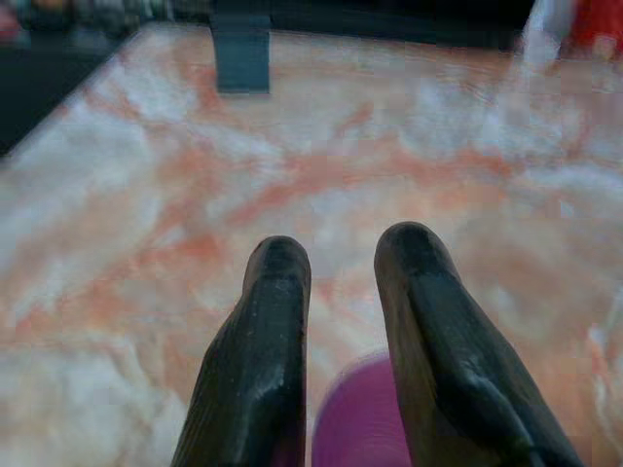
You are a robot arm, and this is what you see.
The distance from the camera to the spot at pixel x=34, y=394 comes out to 21.6 cm.
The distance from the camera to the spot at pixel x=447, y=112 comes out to 52.5 cm.
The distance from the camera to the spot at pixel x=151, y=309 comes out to 26.2 cm.
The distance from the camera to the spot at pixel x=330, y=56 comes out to 64.8 cm.
